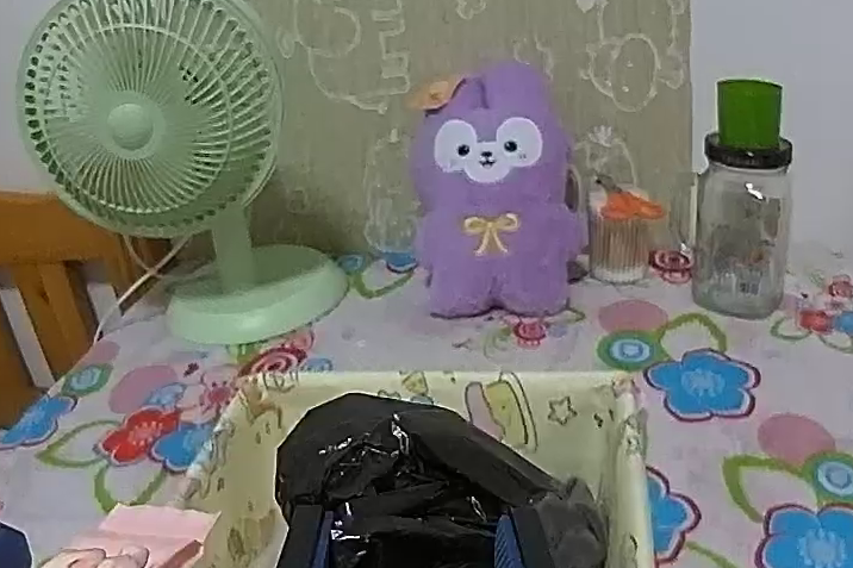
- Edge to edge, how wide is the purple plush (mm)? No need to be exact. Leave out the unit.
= 123
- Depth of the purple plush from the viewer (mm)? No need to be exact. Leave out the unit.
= 578
